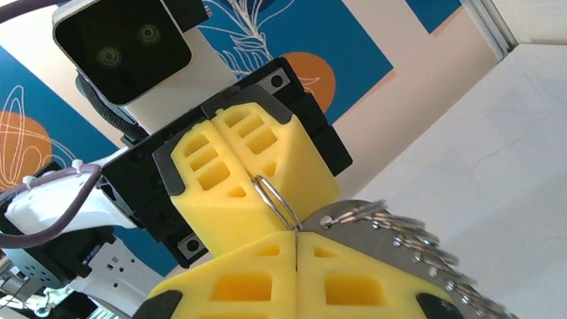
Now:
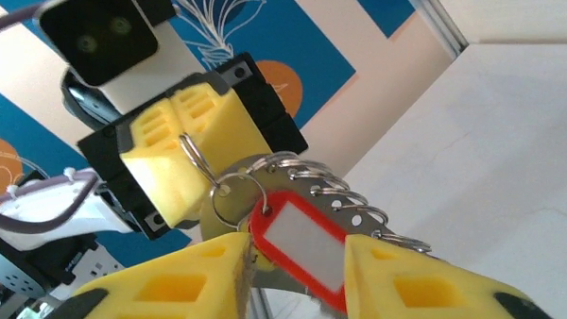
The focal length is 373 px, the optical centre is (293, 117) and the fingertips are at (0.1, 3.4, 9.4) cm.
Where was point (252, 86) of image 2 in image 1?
[291, 96]
